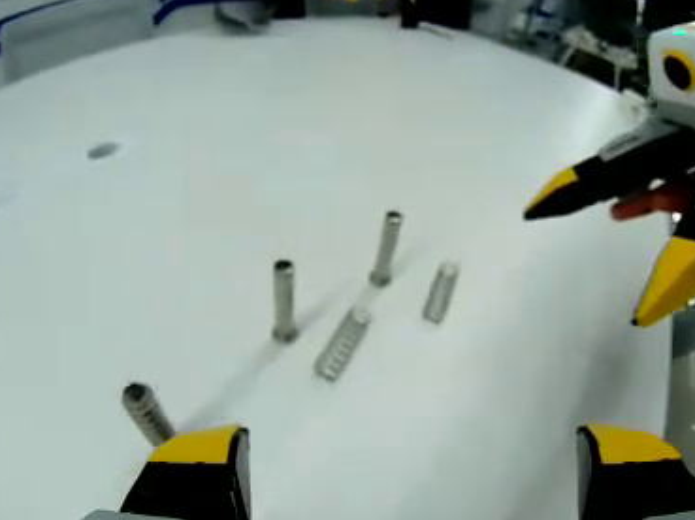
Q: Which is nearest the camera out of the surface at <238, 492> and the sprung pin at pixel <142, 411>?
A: That would be the surface at <238, 492>.
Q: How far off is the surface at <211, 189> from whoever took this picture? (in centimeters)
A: 35.7 cm or so.
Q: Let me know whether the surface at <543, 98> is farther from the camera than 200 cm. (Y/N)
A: N
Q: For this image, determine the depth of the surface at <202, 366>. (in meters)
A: Estimated at 0.223 m.
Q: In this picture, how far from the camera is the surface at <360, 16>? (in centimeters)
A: It's roughly 142.2 cm from the lens.
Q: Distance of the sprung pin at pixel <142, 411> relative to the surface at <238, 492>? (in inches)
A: Estimated: 3.5 in.
